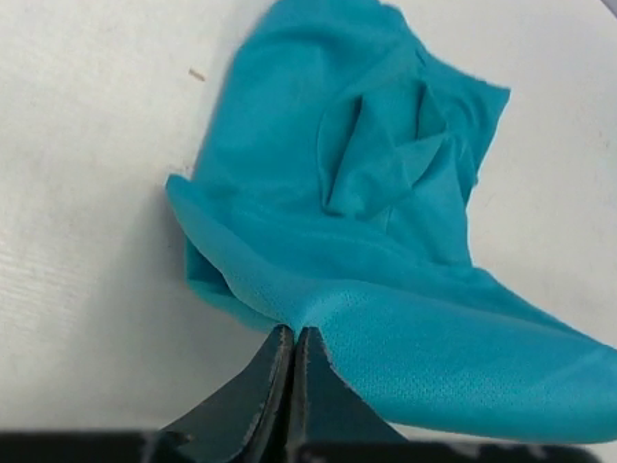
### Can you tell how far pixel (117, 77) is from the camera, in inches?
about 11.6 inches

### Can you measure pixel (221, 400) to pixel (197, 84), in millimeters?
about 263 millimeters

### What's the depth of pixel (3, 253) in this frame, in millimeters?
about 250 millimeters

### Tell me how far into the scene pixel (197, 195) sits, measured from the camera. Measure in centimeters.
about 29.6 centimeters

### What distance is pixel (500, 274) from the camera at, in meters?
about 0.454 meters

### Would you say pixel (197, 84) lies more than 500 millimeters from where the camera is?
no

